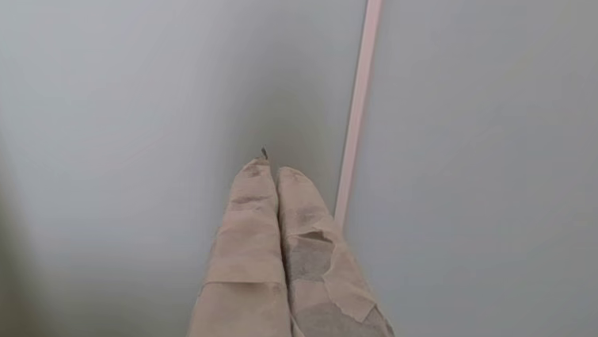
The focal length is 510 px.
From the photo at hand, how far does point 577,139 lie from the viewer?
0.56 m

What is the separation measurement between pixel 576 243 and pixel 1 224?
0.67 m

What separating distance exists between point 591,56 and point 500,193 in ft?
0.51

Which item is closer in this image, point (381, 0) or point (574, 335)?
point (381, 0)

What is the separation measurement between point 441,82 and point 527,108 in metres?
0.09

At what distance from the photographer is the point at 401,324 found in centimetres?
68.1

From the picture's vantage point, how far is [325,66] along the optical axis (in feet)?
1.63

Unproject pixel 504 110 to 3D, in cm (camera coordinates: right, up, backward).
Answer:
(19.7, 5.5, -53.7)

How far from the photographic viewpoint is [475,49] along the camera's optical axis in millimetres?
503

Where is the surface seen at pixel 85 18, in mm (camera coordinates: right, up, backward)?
(-194, 137, -455)

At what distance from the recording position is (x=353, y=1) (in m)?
0.47

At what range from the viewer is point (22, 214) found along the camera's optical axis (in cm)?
55.1

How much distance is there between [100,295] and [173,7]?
373 millimetres

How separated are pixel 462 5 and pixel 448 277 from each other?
320mm

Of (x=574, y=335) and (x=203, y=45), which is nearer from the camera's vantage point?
(x=203, y=45)

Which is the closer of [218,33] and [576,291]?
[218,33]

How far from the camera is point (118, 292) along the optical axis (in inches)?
24.36

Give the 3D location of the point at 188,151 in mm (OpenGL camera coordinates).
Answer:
(-116, 18, -528)

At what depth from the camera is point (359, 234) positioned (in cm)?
60.0

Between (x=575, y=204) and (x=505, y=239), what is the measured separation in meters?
0.08

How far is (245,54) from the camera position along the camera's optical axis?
19.09 inches
